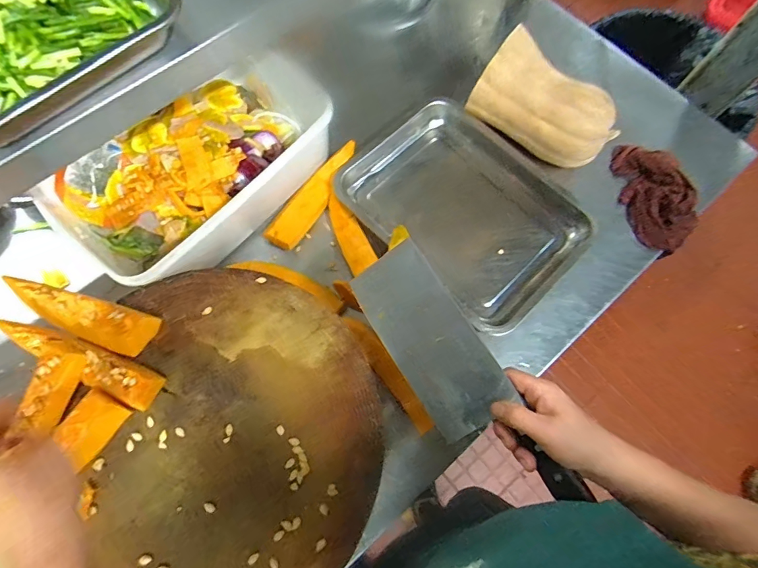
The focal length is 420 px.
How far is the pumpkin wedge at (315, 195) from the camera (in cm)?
66.1
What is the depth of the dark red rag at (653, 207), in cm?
67.2
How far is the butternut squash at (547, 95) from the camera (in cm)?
63.2
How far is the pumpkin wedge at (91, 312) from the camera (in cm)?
48.9
